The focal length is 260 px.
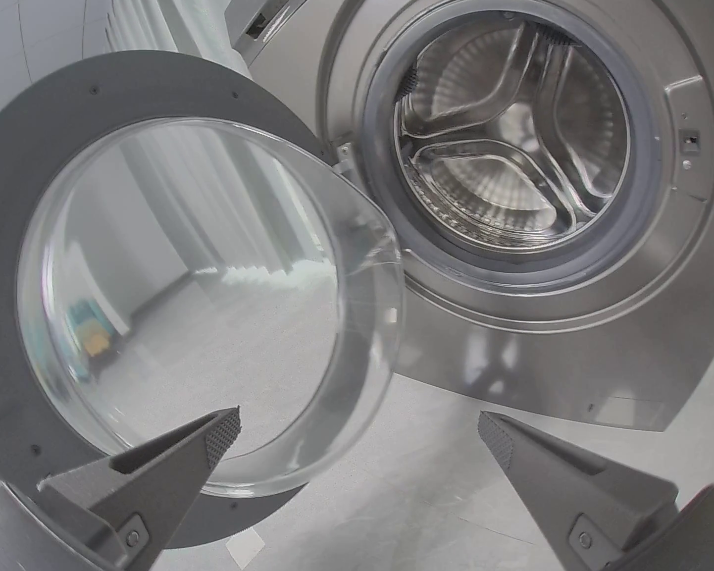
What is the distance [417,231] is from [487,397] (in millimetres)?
360

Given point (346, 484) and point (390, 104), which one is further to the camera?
point (346, 484)

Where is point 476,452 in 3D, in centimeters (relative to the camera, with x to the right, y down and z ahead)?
(22.1, 30.8, 40.1)

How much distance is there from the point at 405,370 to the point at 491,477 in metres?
0.291

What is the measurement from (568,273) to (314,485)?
58.7cm

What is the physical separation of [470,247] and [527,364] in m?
0.201

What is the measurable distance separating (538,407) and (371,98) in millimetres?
547

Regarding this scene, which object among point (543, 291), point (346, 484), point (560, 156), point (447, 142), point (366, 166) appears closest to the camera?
point (543, 291)

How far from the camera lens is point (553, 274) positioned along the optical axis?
25.2 cm

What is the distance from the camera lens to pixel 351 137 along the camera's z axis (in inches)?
12.34

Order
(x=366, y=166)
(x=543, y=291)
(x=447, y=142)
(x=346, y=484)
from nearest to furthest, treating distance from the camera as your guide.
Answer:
(x=543, y=291), (x=366, y=166), (x=346, y=484), (x=447, y=142)

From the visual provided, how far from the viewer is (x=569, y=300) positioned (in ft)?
0.833

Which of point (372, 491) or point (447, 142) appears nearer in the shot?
point (372, 491)

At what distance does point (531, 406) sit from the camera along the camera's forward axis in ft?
1.280

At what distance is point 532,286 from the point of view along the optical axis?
0.275 meters

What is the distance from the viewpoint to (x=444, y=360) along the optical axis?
46.7 cm

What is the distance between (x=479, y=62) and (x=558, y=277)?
0.427 metres

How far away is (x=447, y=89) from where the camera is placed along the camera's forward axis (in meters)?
0.436

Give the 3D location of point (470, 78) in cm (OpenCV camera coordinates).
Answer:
(22.2, -40.3, 39.5)

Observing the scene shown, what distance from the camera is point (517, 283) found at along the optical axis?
28.8 centimetres

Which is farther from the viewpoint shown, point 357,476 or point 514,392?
point 357,476

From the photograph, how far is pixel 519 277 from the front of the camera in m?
0.284

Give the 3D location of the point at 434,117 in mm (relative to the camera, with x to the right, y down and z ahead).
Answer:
(171, -368, 491)
